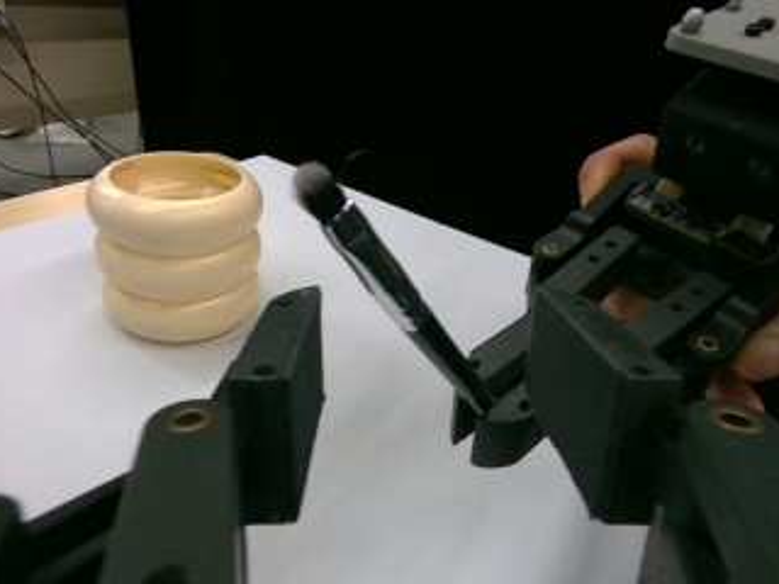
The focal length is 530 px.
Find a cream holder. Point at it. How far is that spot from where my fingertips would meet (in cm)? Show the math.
Where the fingertips would meet: pixel (429, 327), depth ≈ 11.4 cm
Cream holder: pixel (193, 285), depth ≈ 31.7 cm
Ahead = object depth - fingertip depth = 31.7 - 11.4 = 20.3 cm
Right of the fingertips ≈ -12.5 cm
Down from the fingertips ≈ -1.1 cm
Total distance = sqrt(ahead^2 + right^2 + down^2) = sqrt(20.3^2 + (-12.5)^2 + (-1.1)^2) = 23.9 cm
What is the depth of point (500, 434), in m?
0.127
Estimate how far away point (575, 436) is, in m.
0.084
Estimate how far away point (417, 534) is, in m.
0.257
